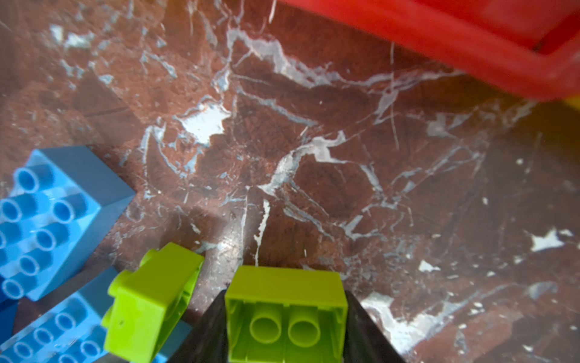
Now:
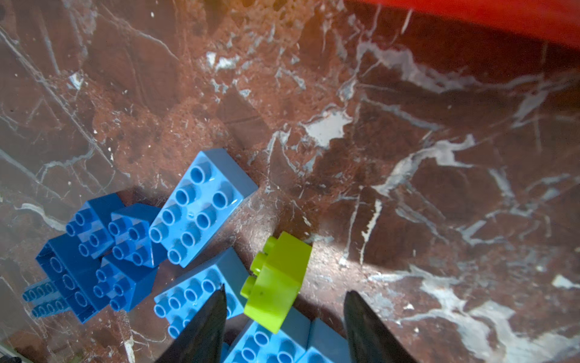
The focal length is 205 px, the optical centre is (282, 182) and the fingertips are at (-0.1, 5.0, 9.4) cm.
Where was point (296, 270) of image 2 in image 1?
[162, 289]
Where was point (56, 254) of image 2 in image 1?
out of view
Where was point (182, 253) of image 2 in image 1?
[27, 283]
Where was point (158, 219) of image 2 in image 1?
out of view
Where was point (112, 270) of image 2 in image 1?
out of view
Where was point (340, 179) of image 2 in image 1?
[226, 180]
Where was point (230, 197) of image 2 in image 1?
[79, 207]
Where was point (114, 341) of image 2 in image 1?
out of view
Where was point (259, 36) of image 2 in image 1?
[116, 11]
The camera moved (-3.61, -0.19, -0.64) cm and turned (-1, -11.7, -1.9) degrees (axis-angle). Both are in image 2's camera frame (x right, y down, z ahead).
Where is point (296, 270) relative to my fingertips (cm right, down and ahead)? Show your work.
In image 1: (162, 289)
Lens distortion: small
Corrected for the turn = (162, 289) rotated by (1, 11.7, 1.9) degrees = (211, 272)
Disparity in x = 211 − 296 = -85 px
Pixels from centre = 211 − 282 = -71 px
Depth = (focal length × move right − pixels from centre × move ahead) ÷ disparity = (205 × (-3.61) − (-71) × (-0.64)) ÷ (-85) = (-740.05 − 45.44) ÷ (-85) = -785.49 ÷ (-85) = 9.2 cm
Right of the camera ≈ 0.6 cm
Down from the camera ≈ 3.7 cm
From the fingertips = (right, down, depth) − fingertips = (0.6, 3.7, 9.2) − (-0.1, 5.0, 9.4) = (0.7, -1.3, -0.2) cm
If I closed now, would that point be between the fingertips? maybe
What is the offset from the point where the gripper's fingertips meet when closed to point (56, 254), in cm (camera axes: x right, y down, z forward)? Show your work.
In image 1: out of view, so can't triangulate
Depth by eye ≈ 15.6 cm
Right of the camera ≈ -17.2 cm
Down from the camera ≈ 5.1 cm
From the fingertips = (right, down, depth) − fingertips = (-17.2, 5.1, 15.6) − (-0.1, 5.0, 9.4) = (-17.1, 0.1, 6.2) cm
If I closed now, would that point be between the fingertips? no
